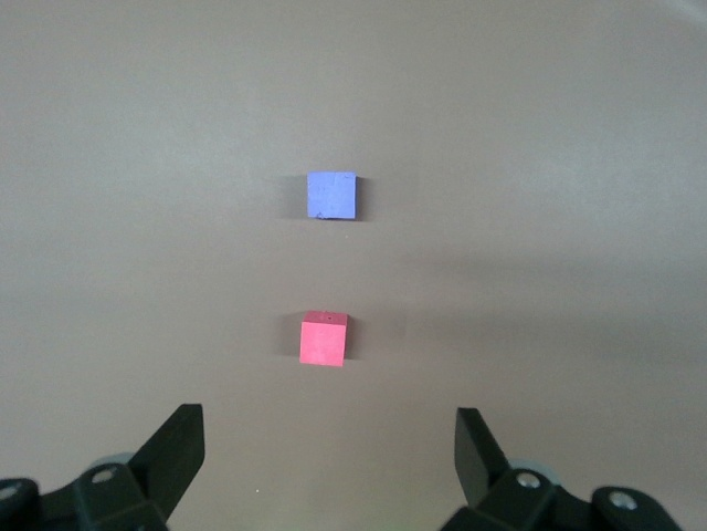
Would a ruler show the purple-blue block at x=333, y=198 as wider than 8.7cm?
No.
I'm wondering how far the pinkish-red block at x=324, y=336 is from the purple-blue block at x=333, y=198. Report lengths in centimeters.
The distance separating the purple-blue block at x=333, y=198 and the pinkish-red block at x=324, y=336 is roughly 18.5cm.
